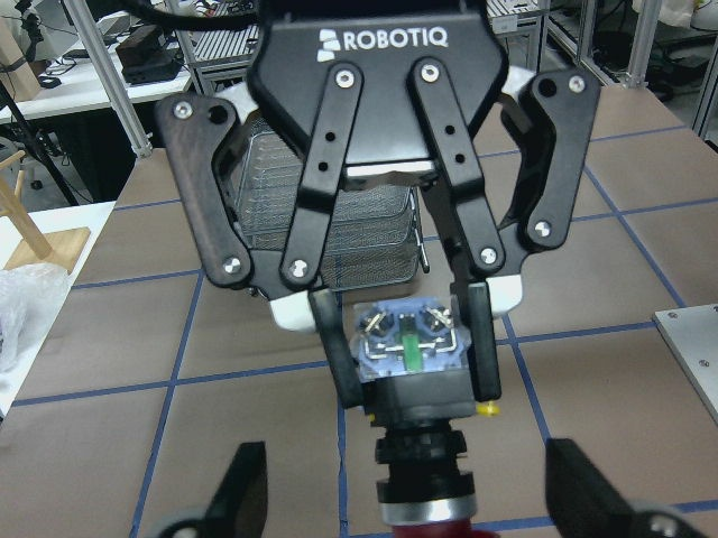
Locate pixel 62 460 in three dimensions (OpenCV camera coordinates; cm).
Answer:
(-38.6, 24.4, 66.7)

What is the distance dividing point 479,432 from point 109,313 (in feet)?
2.04

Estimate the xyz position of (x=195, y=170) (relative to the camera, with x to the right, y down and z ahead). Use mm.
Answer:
(-53, -32, 167)

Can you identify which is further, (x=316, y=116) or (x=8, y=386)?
(x=8, y=386)

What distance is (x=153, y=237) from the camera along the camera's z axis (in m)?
1.00

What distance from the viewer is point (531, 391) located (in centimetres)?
65.2

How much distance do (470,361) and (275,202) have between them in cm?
73.5

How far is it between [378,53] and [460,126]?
35 mm

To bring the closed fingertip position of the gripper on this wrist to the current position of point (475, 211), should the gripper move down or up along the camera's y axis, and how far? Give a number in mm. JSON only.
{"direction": "up", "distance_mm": 77}

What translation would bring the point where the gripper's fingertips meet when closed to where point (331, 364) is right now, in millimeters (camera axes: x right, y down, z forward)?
(-23, -26, 13)

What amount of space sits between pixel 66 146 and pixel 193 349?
153.9 centimetres

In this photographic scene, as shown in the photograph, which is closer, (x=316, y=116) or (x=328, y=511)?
(x=316, y=116)

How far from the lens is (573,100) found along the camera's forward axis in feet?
0.56

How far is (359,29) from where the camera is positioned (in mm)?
165

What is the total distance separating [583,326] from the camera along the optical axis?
2.343 feet

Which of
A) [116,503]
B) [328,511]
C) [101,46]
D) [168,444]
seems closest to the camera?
[328,511]

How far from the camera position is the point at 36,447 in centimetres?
68.6

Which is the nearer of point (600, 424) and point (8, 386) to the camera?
point (600, 424)

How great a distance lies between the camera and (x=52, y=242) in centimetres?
112.1

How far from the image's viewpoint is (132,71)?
1.77 m

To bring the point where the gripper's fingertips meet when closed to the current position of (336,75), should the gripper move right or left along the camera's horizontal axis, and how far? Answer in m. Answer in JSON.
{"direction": "left", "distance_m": 0.021}

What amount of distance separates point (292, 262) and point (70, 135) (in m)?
2.07

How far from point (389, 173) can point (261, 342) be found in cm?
63.6

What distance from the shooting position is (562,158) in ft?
0.56

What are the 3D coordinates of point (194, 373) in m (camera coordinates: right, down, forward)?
(-0.239, 0.147, 0.743)

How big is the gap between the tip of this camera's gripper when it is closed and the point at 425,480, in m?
0.02

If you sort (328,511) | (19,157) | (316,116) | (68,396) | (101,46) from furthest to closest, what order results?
(101,46)
(19,157)
(68,396)
(328,511)
(316,116)
